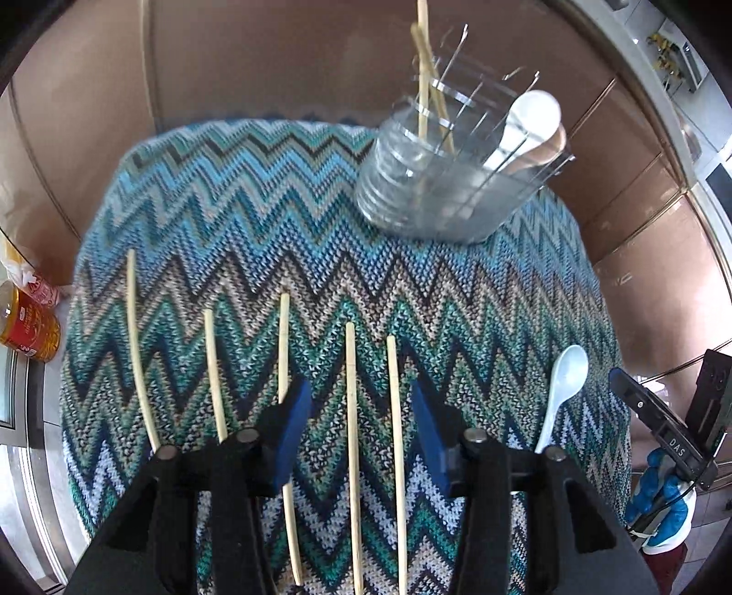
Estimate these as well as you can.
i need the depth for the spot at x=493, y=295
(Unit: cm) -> Around 23.3 cm.
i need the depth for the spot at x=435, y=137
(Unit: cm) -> Around 13.9 cm.
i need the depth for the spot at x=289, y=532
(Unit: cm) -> Around 12.3 cm.
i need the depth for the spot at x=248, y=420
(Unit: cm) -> Around 14.7 cm.
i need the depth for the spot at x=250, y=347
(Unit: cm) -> Around 16.5 cm.
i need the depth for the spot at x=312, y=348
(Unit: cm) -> Around 17.5 cm.
